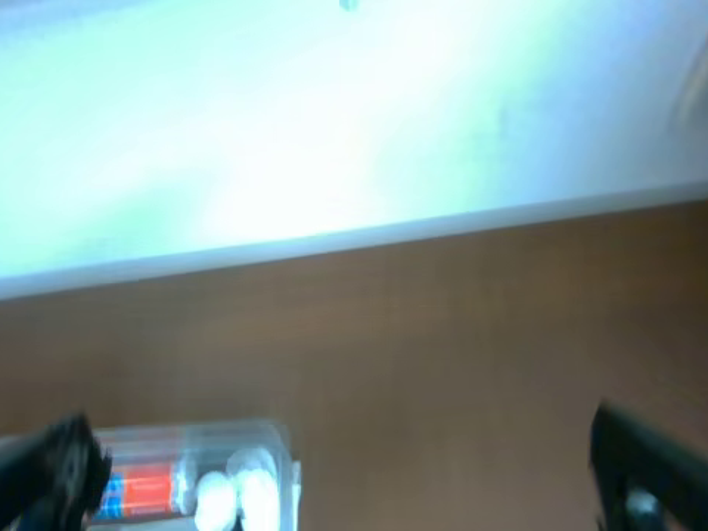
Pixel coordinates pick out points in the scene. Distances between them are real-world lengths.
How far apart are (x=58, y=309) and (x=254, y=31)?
50.8cm

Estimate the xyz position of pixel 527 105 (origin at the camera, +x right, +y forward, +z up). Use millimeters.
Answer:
(183, 516, 170)

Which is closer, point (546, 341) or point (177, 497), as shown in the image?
point (177, 497)

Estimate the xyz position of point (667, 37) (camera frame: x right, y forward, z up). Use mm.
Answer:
(298, 472, 218)

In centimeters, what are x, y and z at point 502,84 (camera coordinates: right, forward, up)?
(15.0, 49.5, 18.4)

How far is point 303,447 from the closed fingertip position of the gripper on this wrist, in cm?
45.0

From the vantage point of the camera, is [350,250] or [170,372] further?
[350,250]

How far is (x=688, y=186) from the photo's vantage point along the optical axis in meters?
0.631

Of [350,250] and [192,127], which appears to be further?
[350,250]

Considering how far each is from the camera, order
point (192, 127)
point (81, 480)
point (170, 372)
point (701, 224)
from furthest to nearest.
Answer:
point (701, 224) > point (170, 372) > point (192, 127) > point (81, 480)

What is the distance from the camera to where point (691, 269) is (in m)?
0.592

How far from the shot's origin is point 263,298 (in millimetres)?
643

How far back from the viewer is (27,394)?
0.592 meters

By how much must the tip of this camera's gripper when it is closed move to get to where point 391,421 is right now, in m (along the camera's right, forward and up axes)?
(0.046, 0.424, -0.133)

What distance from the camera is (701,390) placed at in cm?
50.3

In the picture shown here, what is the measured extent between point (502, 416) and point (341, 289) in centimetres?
24.7

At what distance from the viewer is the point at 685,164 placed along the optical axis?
60.1cm

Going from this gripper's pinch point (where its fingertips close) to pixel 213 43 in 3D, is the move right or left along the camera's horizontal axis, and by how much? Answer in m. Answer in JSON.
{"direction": "left", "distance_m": 0.124}

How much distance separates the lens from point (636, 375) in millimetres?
520

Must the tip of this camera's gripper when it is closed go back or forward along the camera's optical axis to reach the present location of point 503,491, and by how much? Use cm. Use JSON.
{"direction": "forward", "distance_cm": 36.9}

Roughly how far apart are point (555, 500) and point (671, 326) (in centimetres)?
24.3

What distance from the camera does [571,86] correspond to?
1.650 feet

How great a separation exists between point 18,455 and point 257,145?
0.482 meters

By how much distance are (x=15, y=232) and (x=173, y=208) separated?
215 millimetres

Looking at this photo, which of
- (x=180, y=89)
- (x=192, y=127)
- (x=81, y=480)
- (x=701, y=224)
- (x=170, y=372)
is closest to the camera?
(x=81, y=480)

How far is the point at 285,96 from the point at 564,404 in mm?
427

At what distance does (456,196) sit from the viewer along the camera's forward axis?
0.611m
